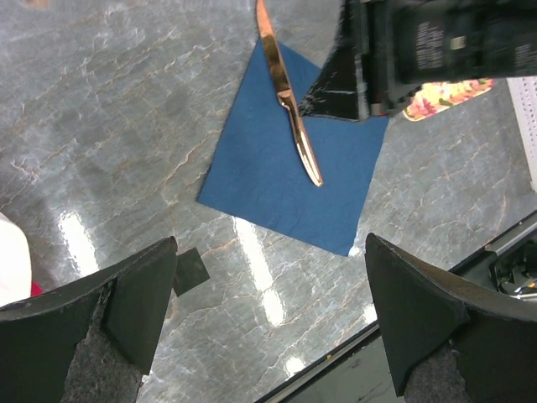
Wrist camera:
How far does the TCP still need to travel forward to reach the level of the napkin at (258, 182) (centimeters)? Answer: about 16.4 cm
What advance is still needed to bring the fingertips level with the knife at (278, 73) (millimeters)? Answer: about 259 mm
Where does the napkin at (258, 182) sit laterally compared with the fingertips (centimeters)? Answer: 1.4 cm to the left
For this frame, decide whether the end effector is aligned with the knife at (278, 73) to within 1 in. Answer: no
